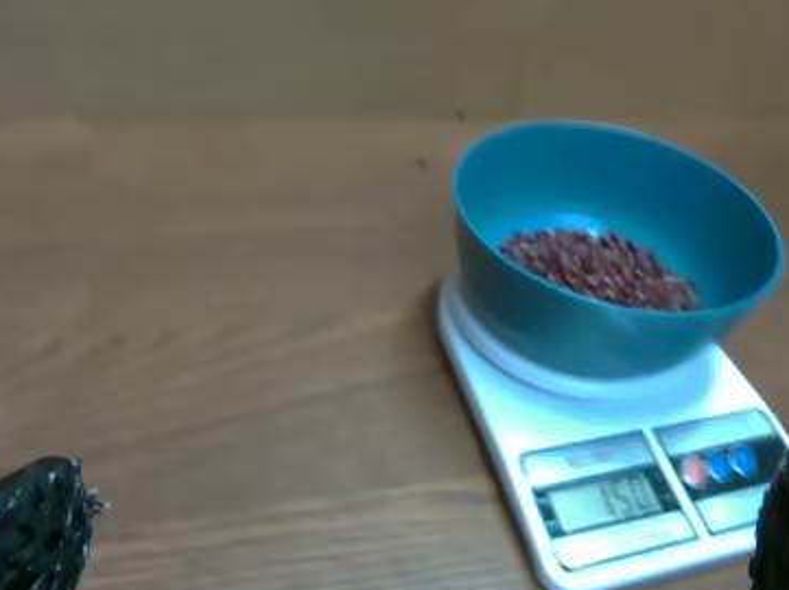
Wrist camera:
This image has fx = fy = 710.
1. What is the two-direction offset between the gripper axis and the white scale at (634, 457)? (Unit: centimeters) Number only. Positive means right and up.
(9.5, -16.6)
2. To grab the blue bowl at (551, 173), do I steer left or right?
right
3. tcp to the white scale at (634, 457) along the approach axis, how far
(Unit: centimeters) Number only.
18.9
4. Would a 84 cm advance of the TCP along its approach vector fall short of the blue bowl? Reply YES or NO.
NO.
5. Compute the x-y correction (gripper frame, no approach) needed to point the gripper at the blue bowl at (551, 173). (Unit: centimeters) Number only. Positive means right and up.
(7.0, -7.7)
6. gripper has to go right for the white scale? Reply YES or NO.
YES.
